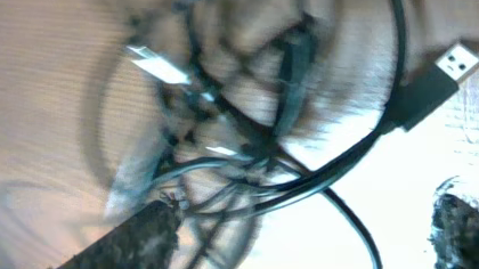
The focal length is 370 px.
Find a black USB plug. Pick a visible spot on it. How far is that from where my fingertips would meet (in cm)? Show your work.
Where the fingertips would meet: at (294, 238), depth ≈ 9.5 cm
Black USB plug: at (431, 87), depth ≈ 15.6 cm
Forward = object depth - fingertip depth = 15.6 - 9.5 = 6.1 cm
Right of the fingertips ≈ 5.8 cm
Down from the fingertips ≈ -4.1 cm
Distance = sqrt(forward^2 + right^2 + down^2) = sqrt(6.1^2 + 5.8^2 + (-4.1)^2) = 9.4 cm
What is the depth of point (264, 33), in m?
0.183
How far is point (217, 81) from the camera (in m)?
0.204
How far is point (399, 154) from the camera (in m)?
0.172
